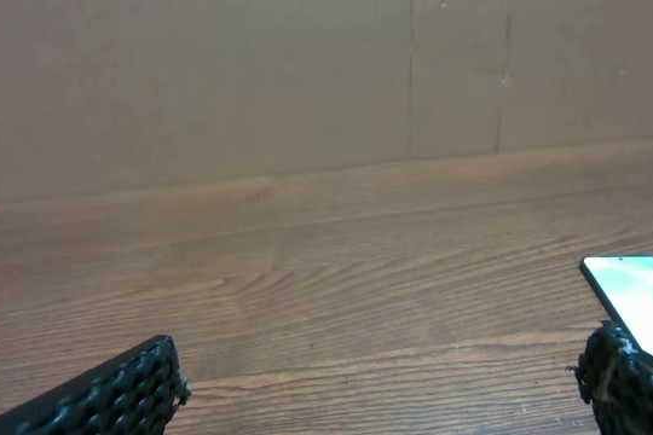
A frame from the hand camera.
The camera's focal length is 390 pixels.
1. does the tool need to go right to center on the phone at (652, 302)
yes
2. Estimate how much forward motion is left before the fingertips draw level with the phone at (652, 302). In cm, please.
18.9
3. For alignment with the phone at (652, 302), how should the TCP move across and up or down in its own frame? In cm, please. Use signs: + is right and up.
23.2, -13.2
